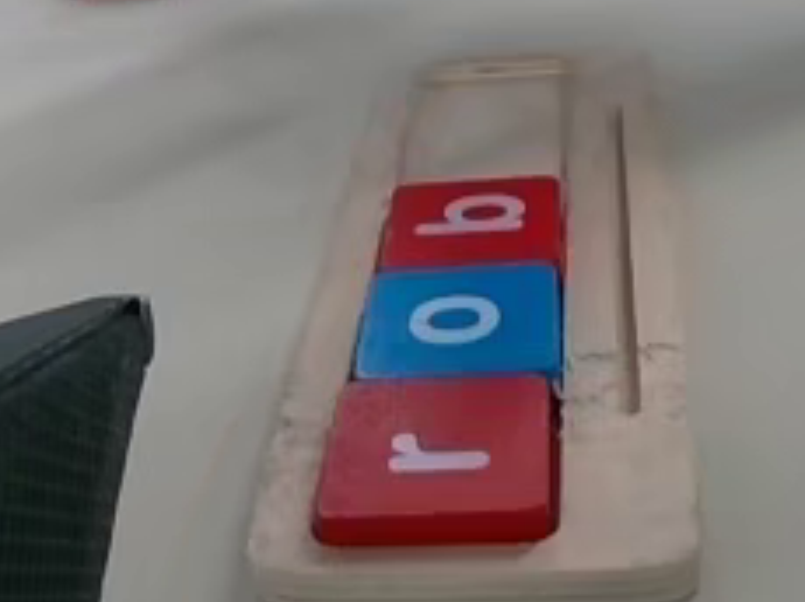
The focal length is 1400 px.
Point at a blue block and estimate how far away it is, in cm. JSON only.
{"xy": [484, 320], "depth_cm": 21.7}
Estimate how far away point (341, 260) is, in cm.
24.7
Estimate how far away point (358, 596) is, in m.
0.179
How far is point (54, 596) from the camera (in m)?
0.082
